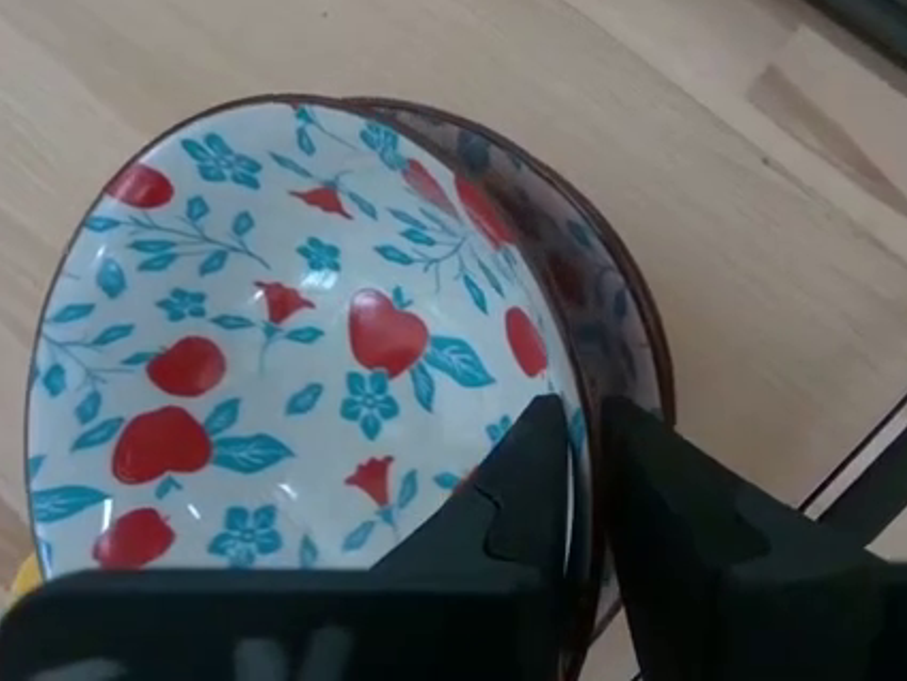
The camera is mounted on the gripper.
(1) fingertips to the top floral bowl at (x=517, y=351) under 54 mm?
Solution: Yes
